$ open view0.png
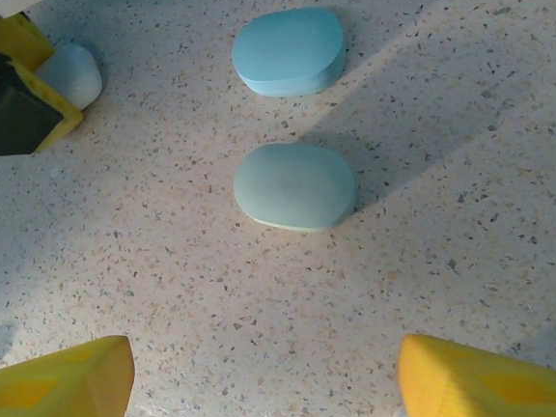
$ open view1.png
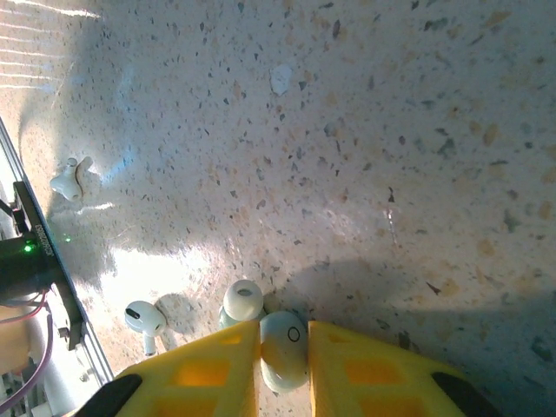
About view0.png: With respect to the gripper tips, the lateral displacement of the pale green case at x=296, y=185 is 0.6 inches right.
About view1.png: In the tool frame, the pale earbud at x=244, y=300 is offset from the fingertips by 0.5 inches left, 0.1 inches up and 0.5 inches forward.
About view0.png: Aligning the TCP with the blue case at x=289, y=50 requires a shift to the right.
